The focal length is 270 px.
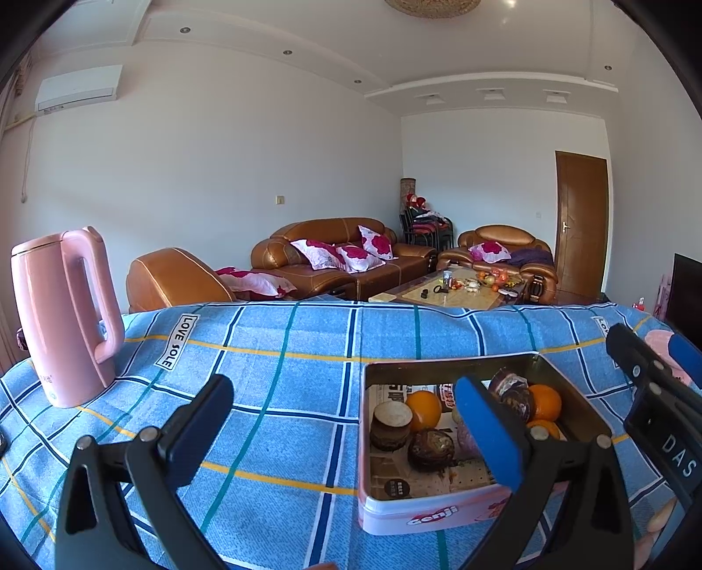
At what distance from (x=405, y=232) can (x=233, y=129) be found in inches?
111.92

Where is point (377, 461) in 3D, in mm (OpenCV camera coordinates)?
(27, 129, 186)

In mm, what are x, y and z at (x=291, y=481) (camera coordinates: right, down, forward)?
(-39, 138, 168)

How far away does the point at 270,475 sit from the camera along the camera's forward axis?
17.2cm

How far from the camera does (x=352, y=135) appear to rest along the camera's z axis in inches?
126.19

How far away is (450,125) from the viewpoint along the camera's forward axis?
137.56 inches

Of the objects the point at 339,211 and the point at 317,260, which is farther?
the point at 339,211

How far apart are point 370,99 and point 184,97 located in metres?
2.842

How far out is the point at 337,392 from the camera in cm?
27.3

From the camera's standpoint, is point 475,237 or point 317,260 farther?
point 475,237

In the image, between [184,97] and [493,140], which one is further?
[493,140]

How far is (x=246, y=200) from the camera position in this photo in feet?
7.659

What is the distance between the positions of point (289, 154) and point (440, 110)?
9.438 feet

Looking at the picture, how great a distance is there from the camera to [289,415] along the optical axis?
0.785ft

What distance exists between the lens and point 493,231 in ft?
10.792

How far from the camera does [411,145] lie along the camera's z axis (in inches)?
158.47

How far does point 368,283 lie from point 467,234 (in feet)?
7.085

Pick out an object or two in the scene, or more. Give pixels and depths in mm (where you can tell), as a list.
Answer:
- blue checked tablecloth [285,373]: 292 mm
- tall pink electric kettle [66,316]
